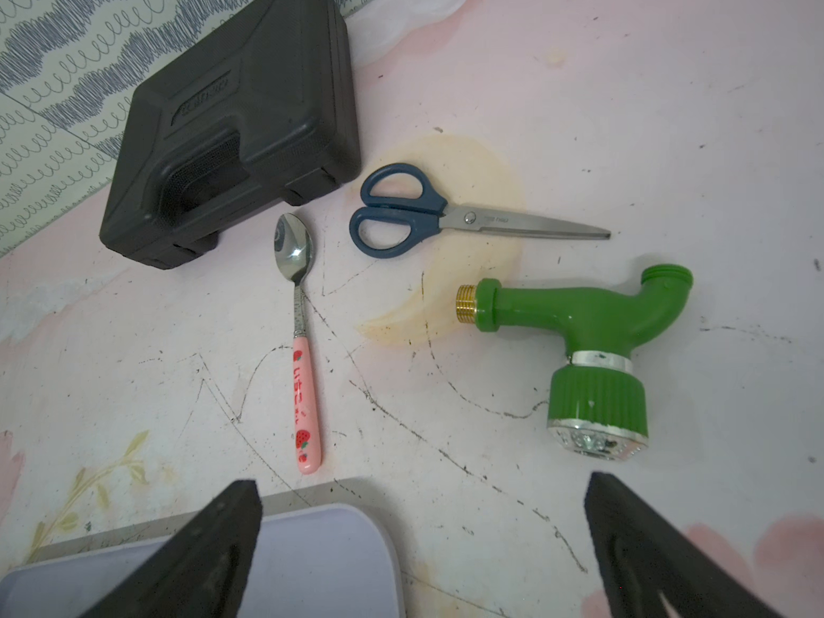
### Estimate how much forward motion is left before the fingertips come level with the green nozzle at (x=592, y=332). In mm, please. Format: JSON
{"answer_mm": 74}

### Find the gripper displacement, left-right and up-down in the camera view, that aligns it with the green nozzle at (x=592, y=332). In mm, please. Format: JSON Use signs: + is right and up.
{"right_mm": 77, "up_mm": 2}

